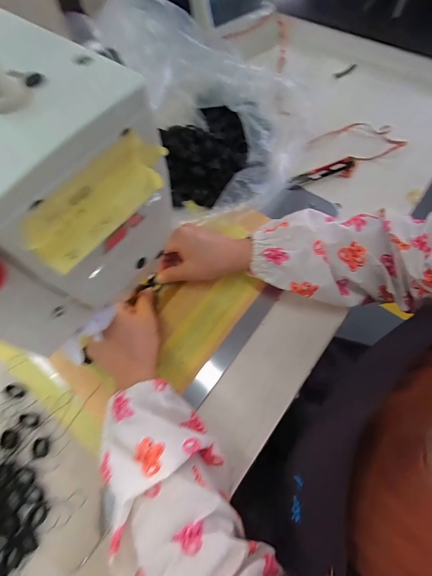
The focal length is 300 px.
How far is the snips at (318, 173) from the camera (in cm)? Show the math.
Endpoints: (288, 188), (356, 163)
Real size ~ 10.9 cm
Apparent size = sqrt((356 - 288)**2 + (188 - 163)**2) = 72 px
Distance = focal length * real size / apparent size = 300 * 10.9 / 72 = 45.4 cm
